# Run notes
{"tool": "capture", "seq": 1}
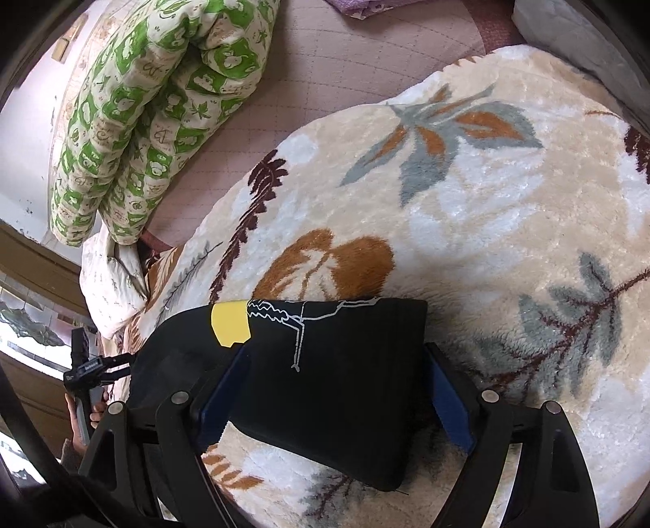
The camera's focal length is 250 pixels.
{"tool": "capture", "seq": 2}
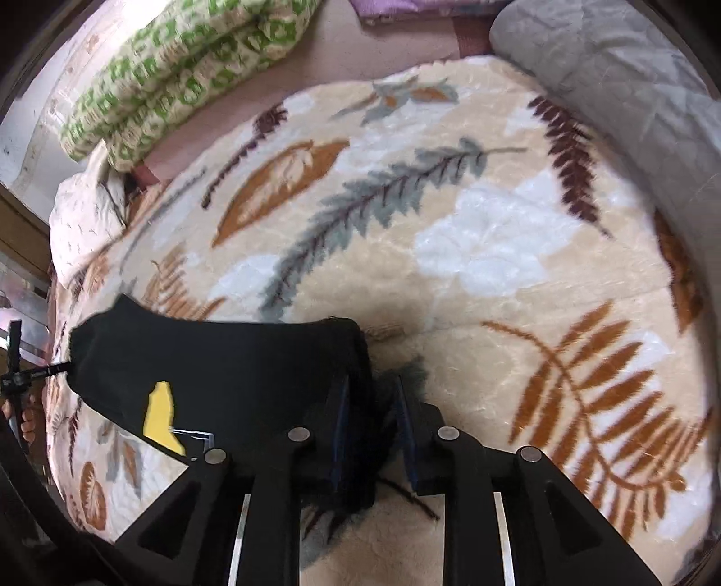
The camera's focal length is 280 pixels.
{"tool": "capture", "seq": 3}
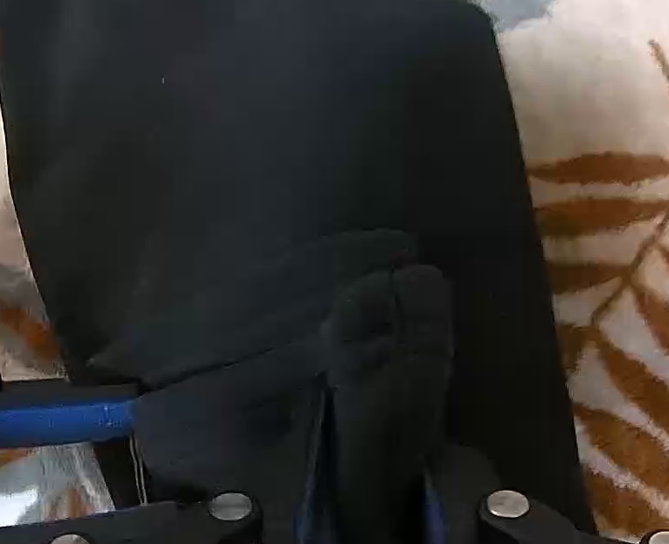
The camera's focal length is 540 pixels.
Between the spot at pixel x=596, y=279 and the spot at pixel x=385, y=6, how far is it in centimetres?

9.6

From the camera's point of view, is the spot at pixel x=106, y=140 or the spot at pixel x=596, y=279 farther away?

spot at pixel x=106, y=140

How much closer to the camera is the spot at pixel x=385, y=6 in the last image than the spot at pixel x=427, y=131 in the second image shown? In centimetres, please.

7.5

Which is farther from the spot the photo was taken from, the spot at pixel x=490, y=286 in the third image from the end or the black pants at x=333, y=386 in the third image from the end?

black pants at x=333, y=386 in the third image from the end

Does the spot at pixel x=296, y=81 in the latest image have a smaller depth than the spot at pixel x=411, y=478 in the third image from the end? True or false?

false

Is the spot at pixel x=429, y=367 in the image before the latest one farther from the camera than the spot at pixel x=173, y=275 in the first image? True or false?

false

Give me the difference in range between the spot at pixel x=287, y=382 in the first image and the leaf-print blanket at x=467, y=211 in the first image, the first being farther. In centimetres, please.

2.5

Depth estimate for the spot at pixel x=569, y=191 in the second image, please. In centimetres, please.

15.1

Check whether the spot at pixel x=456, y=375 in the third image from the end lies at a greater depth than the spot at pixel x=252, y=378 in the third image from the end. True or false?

false

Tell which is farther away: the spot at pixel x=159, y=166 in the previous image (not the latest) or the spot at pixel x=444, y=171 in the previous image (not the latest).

spot at pixel x=159, y=166 in the previous image (not the latest)

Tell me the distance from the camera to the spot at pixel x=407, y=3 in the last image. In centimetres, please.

13.9

